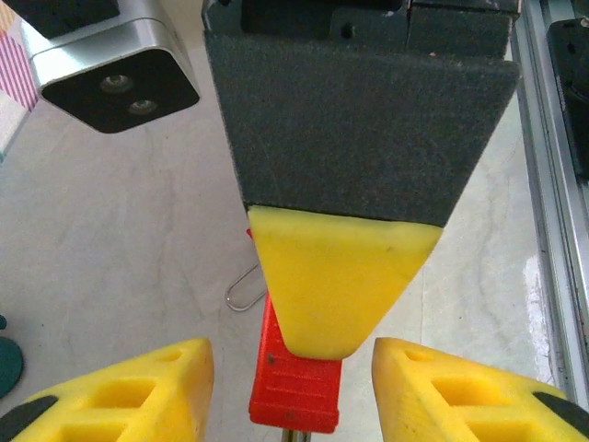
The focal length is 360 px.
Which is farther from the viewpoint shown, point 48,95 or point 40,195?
point 40,195

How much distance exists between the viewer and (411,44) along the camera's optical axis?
6.1 centimetres

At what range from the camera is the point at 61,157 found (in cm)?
52.1

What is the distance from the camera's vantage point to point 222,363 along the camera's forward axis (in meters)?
0.329

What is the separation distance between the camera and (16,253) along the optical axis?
458mm

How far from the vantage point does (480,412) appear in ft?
0.192

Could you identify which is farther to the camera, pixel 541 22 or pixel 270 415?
pixel 541 22

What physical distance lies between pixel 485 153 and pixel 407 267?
13.71 inches

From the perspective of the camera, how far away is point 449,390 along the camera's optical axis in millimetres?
71

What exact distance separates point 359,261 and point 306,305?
16 millimetres

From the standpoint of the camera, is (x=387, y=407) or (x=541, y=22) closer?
(x=387, y=407)

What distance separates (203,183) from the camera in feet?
1.409

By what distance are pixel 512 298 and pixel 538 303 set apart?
1.9cm

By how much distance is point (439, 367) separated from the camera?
0.240 feet

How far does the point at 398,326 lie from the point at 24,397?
37.8 centimetres

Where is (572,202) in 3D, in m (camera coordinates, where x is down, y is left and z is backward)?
(-0.017, -0.245, -0.308)

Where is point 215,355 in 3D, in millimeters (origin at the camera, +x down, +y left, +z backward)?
(124, 68, -334)

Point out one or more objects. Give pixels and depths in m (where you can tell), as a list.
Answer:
- slim silvery-grey metal key (293,435)
- pale marbled worktop (111,259): 0.415 m
